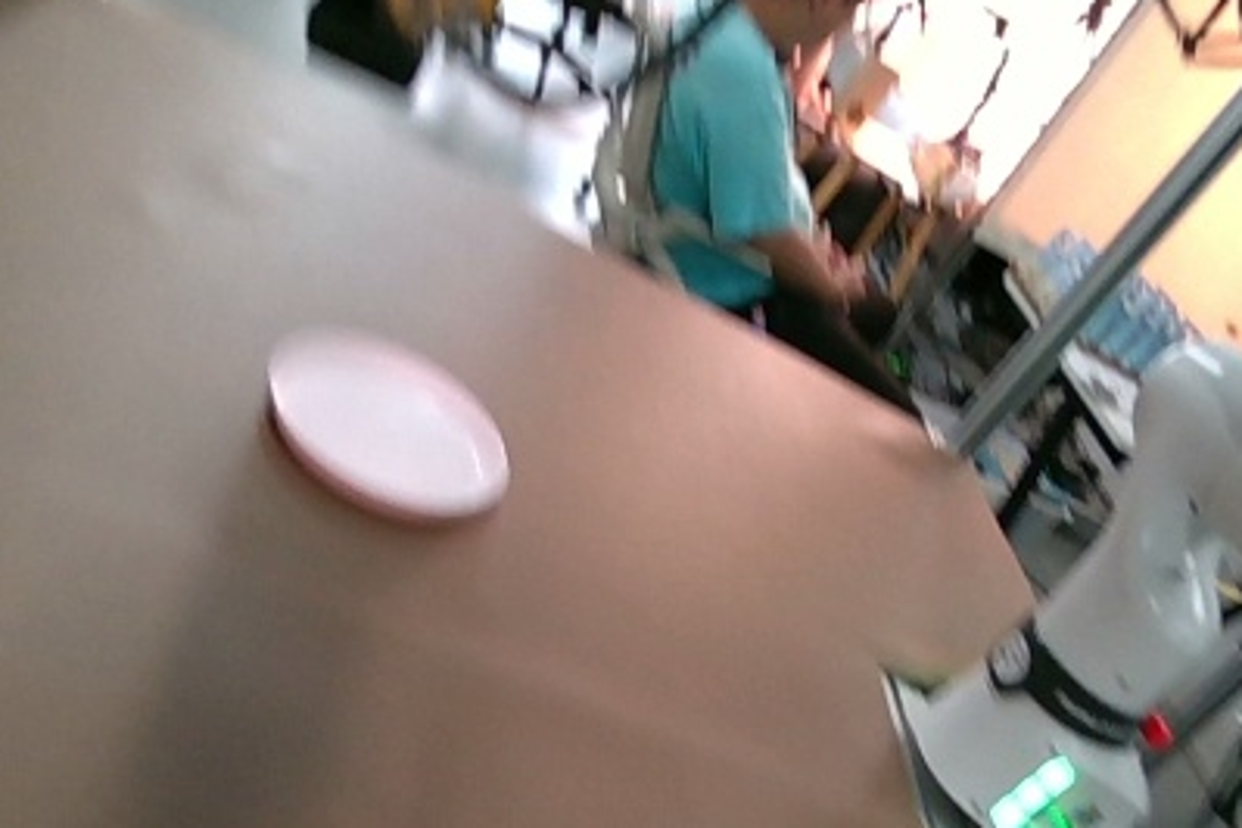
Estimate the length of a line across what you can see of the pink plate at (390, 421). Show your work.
Real size: about 19.2 cm
Opposite edges: (269, 372), (506, 490)
Apparent size = sqrt((506 - 269)^2 + (490 - 372)^2) = 265 px
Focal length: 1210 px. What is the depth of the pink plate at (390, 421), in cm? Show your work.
Distance from the camera = focal length * real size / apparent size = 1210 * 19.2 / 265 = 87.7 cm
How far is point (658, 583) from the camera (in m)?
0.98
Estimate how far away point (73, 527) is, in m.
0.68
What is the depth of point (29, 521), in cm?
66.8
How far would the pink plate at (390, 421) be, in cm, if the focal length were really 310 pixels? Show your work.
Distance from the camera = focal length * real size / apparent size = 310 * 19.2 / 265 = 22.5 cm
